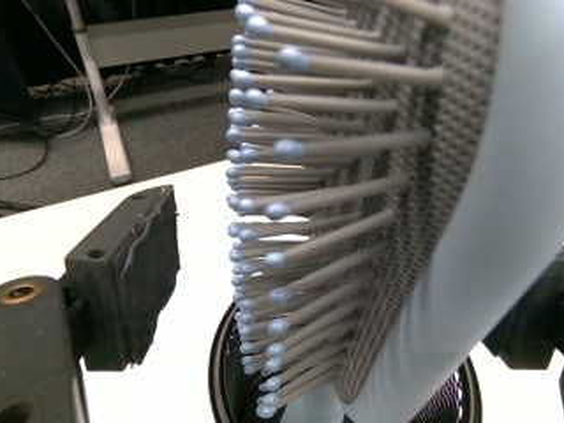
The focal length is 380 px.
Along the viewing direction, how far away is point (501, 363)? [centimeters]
approx. 23.3 cm
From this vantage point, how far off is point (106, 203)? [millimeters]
approx. 346 mm
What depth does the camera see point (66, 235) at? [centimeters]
approx. 31.4 cm
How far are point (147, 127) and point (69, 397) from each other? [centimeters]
approx. 162.4 cm
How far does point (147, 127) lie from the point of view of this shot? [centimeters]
approx. 154.2 cm
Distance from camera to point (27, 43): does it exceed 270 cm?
no
